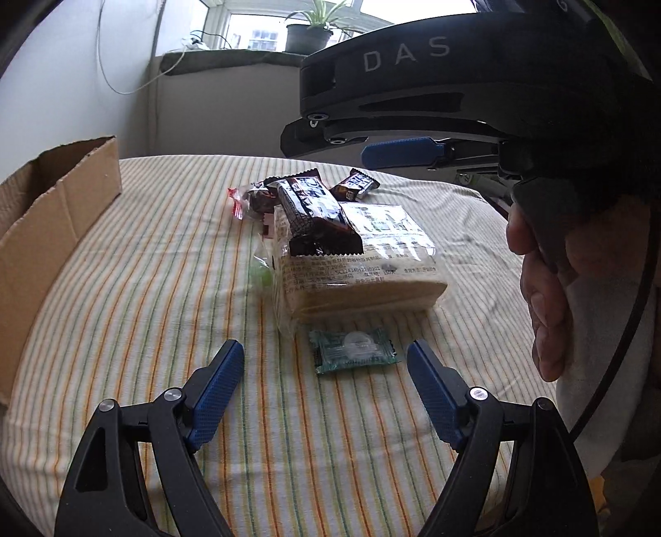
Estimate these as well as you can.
Query: Guess how far the striped tablecloth @ [157, 257] is from the lens.
A) 153 mm
B) 527 mm
C) 284 mm
D) 977 mm
Result: A)
Query: Which sits in front relative to the camera, point [181, 169] or the small green candy packet @ [355, 344]?
A) point [181, 169]
B) the small green candy packet @ [355, 344]
Result: B)
Query: distance camera point [485, 270]
A) 38 mm
B) 241 mm
C) 130 mm
D) 70 mm
Result: B)
Query: What's the camera's distance to point [276, 423]?
A) 203 mm
B) 100 mm
Result: B)
Query: From where this photo was taken, how far away is point [436, 200]?
A) 168 mm
B) 351 mm
C) 1526 mm
D) 732 mm
Result: B)
Query: How far off is point [261, 311] from whoever took this picture?
A) 545 mm
B) 143 mm
C) 279 mm
D) 1063 mm
Result: B)
Query: Need depth of point [274, 250] from the camera.
A) 323 mm
B) 150 mm
Result: B)
